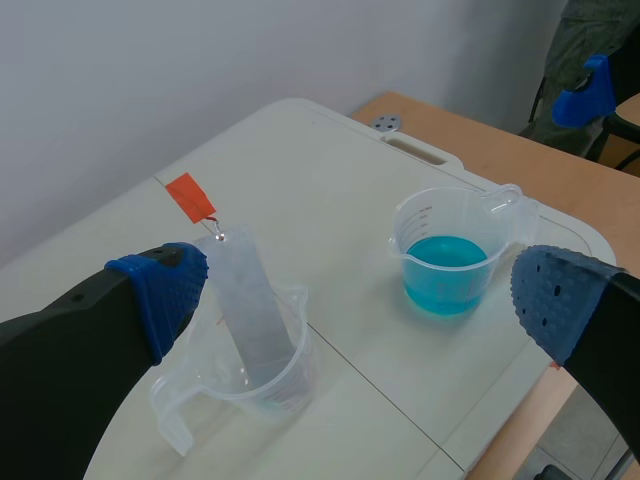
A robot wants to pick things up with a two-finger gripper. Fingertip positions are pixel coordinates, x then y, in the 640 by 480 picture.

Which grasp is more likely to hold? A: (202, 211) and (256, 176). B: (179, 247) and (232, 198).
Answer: B

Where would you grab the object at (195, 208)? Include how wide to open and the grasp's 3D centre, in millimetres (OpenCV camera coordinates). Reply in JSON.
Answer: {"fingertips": [[176, 232], [225, 204]], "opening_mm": 43, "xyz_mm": [-95, -24, 308]}

